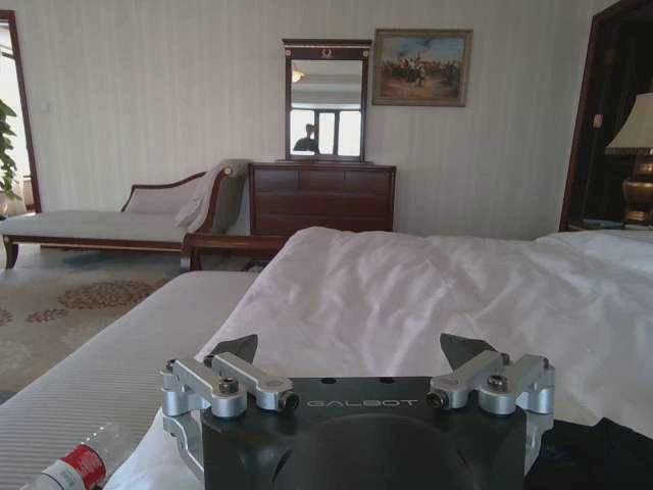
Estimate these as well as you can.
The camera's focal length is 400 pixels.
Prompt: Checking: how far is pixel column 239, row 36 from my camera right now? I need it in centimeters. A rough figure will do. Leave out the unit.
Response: 336

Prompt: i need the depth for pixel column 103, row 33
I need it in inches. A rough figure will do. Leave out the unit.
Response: 134

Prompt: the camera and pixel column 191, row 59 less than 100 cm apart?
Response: no

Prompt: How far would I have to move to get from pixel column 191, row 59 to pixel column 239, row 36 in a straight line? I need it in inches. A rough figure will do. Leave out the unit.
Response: 18

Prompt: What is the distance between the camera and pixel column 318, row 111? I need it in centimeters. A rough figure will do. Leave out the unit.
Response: 344

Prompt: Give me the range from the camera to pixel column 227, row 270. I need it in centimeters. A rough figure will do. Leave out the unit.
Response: 332

